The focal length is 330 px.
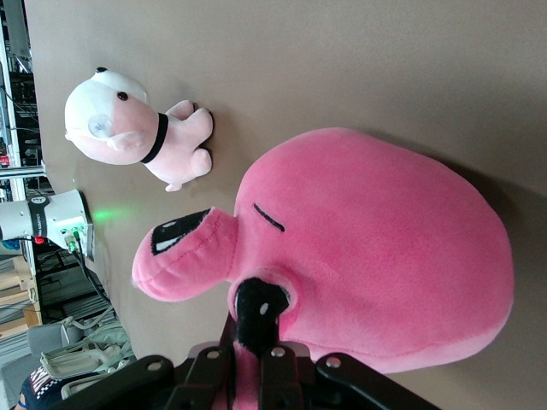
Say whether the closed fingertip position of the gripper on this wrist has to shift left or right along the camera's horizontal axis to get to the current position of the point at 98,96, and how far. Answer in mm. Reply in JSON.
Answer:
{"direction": "left", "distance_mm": 190}

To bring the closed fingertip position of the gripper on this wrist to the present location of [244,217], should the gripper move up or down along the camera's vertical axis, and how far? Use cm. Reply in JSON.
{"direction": "up", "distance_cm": 5.3}

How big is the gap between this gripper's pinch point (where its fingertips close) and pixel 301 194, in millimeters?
80

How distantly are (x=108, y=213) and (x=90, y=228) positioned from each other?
0.212 m

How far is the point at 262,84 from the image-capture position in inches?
15.05

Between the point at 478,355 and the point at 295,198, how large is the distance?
7.88 inches

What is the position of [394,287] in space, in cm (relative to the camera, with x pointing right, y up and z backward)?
(6.3, -4.3, -17.6)

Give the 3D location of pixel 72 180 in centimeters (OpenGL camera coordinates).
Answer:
(-72.3, 9.2, -116.6)

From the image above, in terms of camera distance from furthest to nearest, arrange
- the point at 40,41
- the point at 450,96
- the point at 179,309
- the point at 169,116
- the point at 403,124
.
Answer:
the point at 40,41 → the point at 179,309 → the point at 169,116 → the point at 403,124 → the point at 450,96

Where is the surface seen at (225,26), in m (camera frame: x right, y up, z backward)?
(-0.064, 0.227, -0.414)

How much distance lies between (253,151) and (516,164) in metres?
0.274

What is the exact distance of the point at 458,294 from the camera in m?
0.179

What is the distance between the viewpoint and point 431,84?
0.249m

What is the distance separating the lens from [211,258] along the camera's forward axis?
0.181m

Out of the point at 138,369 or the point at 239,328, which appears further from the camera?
the point at 239,328

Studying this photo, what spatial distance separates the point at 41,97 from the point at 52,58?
31.9cm

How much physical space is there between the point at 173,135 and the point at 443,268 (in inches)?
14.42

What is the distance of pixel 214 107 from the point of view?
45.8cm

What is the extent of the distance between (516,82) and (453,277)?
0.445 feet

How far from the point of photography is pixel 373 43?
0.908 feet

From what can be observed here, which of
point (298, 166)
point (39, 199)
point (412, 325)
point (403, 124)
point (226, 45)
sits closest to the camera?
point (412, 325)

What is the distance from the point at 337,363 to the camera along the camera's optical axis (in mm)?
108

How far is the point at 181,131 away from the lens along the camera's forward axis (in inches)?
17.38

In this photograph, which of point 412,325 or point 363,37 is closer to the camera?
point 412,325

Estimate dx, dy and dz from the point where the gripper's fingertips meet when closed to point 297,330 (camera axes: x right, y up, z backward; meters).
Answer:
(0.022, -0.006, -0.010)

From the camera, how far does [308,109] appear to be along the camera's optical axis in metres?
0.338

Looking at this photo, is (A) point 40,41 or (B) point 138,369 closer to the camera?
(B) point 138,369
